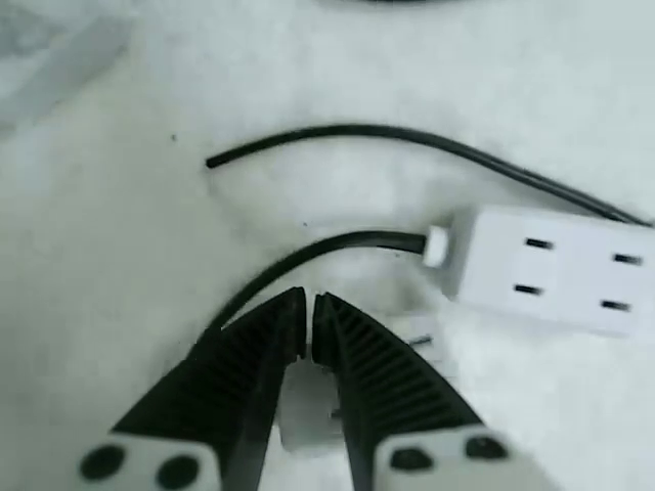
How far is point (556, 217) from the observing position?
12.1cm

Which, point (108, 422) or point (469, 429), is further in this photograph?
point (108, 422)

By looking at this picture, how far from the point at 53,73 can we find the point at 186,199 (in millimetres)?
53

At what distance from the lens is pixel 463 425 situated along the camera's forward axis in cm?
8.4

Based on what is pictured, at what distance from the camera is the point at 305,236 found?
0.453ft

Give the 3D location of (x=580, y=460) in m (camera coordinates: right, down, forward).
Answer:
(0.076, 0.067, 0.143)

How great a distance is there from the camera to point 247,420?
0.286 feet

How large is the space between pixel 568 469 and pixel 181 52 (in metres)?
0.17

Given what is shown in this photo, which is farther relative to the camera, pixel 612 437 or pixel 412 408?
pixel 612 437

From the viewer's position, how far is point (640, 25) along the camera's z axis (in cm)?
13.2

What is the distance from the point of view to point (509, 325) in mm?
139

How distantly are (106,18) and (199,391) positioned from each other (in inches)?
4.33

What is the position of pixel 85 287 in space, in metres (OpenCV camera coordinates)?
(-0.076, 0.013, 0.141)

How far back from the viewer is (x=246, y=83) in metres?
0.14

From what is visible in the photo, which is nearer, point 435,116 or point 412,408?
point 412,408

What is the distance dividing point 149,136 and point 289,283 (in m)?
0.06

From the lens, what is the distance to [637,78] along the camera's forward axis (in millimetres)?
133

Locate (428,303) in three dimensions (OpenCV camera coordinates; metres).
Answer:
(0.028, 0.017, 0.139)

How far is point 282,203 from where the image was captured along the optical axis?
13.7 centimetres

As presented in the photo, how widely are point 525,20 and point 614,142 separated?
0.143 ft

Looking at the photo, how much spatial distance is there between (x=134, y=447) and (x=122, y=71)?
0.11 m
